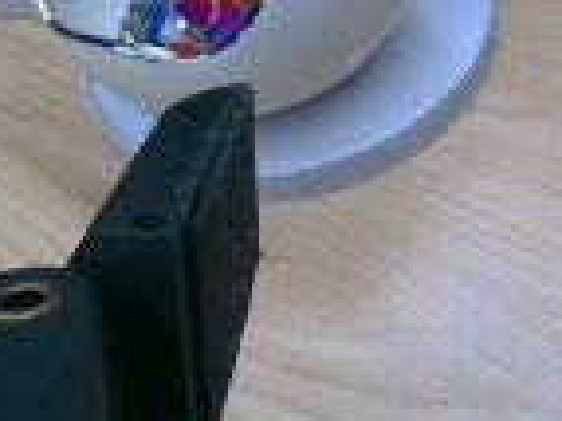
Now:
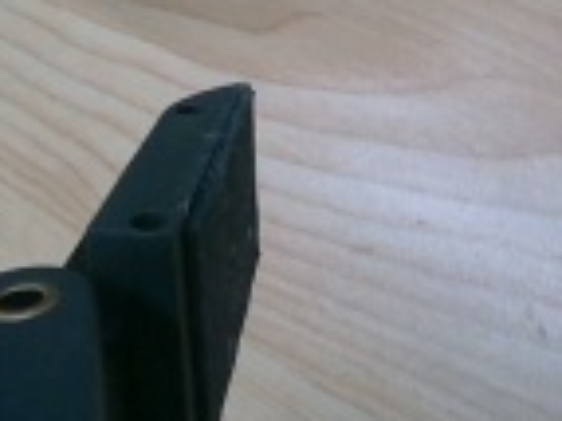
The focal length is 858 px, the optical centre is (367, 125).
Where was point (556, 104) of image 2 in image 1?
[470, 359]
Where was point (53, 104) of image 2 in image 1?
hidden
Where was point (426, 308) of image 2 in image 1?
out of view
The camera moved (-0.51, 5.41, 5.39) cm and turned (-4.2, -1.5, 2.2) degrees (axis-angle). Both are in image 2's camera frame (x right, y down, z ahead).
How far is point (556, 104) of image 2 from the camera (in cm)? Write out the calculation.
Same point in image 1: (470, 359)
Lens distortion: small
With the camera's turn undone = (470, 359) rotated by (4.2, 1.5, -2.2) degrees = (499, 289)
Disparity in y = 289 − 104 = 185 px
Pixels from centre = 289 − 125 = 164 px
Depth = (focal length × move down − pixels from centre × move ahead) ÷ disparity = (858 × 5.41 − 164 × 5.39) ÷ 185 = (4641.78 − 883.96) ÷ 185 = 3757.82 ÷ 185 = 20.3 cm
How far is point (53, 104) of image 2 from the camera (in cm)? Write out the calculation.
Same point in image 1: hidden, so can't triangulate
Depth by eye ≈ 23.6 cm
